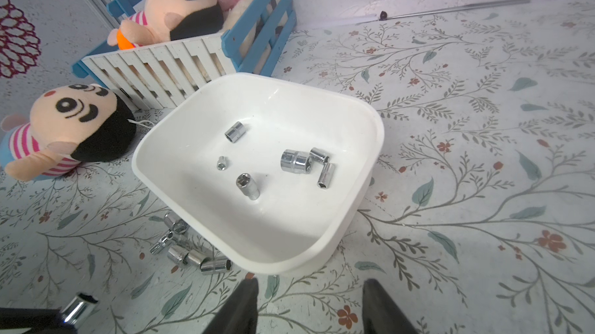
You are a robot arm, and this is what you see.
If the end effector wanted to touch the toy crib located at <155, 75>, how should it shift along each of its own axes? No need to be exact. Write numbers in words.
Answer: Twenty-six centimetres left, five centimetres up and thirty-two centimetres forward
